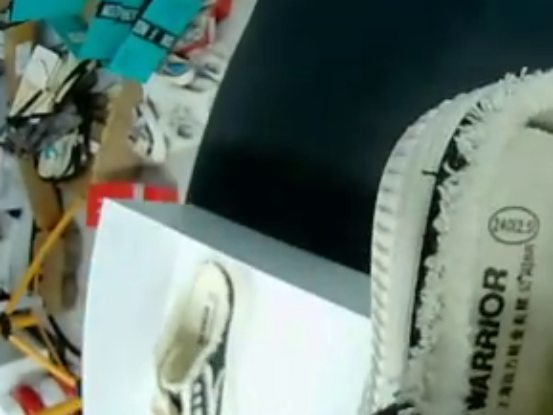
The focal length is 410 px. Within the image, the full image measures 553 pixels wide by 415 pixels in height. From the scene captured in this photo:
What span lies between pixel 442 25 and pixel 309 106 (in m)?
0.169

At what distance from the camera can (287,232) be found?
437 millimetres

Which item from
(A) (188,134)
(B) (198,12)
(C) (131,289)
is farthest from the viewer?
(A) (188,134)

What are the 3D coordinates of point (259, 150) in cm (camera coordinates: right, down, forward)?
(-2.2, -6.5, 46.1)

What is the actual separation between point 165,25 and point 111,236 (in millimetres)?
1088

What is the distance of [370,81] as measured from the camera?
0.408 meters

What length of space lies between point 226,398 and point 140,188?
115.3 cm

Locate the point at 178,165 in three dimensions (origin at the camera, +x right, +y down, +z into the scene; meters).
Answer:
(-0.376, -0.161, 1.501)

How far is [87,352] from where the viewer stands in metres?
0.392

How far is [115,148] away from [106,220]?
4.381 ft

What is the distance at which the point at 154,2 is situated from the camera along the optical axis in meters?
1.159

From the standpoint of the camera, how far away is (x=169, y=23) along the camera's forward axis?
125.4cm

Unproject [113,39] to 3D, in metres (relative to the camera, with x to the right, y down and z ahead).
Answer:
(-0.593, -0.561, 1.216)

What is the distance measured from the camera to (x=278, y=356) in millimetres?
428

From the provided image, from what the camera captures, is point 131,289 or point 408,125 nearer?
point 408,125

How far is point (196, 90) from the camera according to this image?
4.754 ft

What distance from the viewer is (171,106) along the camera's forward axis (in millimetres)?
1496

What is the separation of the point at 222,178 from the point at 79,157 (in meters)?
1.346

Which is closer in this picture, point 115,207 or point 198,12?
point 115,207

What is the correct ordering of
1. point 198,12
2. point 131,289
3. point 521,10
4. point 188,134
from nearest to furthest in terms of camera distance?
1. point 521,10
2. point 131,289
3. point 198,12
4. point 188,134

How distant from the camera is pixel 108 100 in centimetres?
155.3

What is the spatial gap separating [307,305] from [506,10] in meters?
0.382

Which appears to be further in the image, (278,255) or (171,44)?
(171,44)
